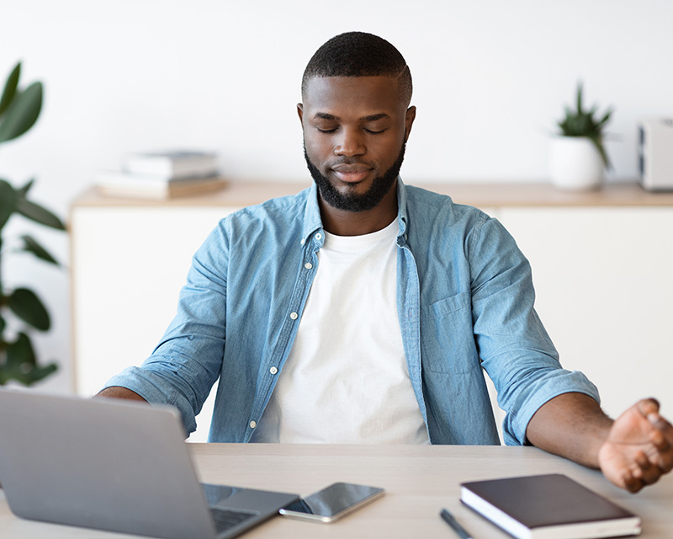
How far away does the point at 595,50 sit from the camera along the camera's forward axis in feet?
9.27

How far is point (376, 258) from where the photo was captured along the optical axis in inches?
62.4

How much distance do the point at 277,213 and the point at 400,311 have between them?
314 mm

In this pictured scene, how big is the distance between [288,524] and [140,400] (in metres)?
0.40

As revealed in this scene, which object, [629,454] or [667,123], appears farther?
[667,123]

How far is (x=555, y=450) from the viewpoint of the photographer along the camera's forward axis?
3.98 ft

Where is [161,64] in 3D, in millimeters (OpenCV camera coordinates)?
(-588, -690, 2889)

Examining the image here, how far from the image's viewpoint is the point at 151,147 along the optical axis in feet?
9.67

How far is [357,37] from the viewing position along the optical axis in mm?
1519

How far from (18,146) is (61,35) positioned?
408 mm

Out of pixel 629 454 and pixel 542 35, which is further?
pixel 542 35

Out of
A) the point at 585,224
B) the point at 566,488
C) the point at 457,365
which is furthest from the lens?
the point at 585,224

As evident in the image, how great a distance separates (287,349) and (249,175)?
1.53 meters

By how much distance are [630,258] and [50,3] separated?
2045 millimetres

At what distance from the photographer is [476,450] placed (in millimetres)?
1240

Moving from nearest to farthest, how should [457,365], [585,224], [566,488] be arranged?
[566,488], [457,365], [585,224]

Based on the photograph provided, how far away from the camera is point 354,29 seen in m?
2.85

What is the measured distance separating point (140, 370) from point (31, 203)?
146 cm

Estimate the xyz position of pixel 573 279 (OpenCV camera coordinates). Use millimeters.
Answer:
(714, 29, 2586)

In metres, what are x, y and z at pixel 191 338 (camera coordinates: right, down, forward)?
(-0.25, 0.12, 1.50)

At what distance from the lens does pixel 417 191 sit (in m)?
1.67

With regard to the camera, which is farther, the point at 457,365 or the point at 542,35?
the point at 542,35

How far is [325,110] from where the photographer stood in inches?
58.1
